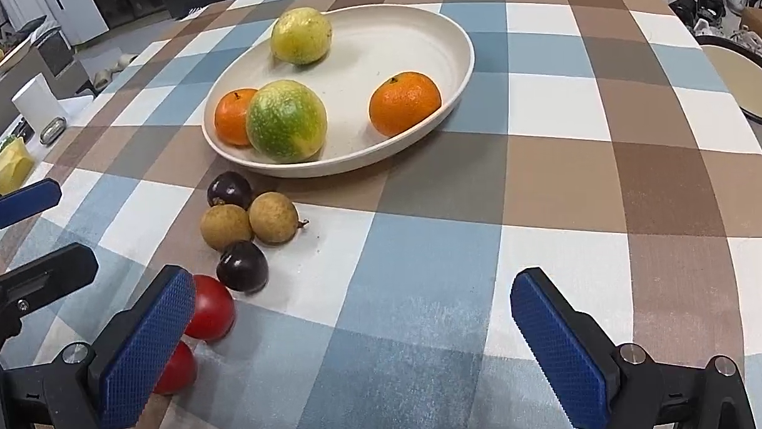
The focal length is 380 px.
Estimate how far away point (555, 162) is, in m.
0.204
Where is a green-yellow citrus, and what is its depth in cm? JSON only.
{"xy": [286, 121], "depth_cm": 22.0}
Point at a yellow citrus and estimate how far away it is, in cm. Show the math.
Pixel: (301, 35)
Endpoints: (269, 37), (331, 37)
Apparent size = 331 - 269 = 62 px
True size ~ 5.4 cm
Depth = focal length * true size / apparent size = 380 * 5.4 / 62 = 33.1 cm
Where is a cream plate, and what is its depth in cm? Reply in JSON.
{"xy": [398, 34], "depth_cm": 33.5}
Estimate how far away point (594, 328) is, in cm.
7.3
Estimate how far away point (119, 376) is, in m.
0.062
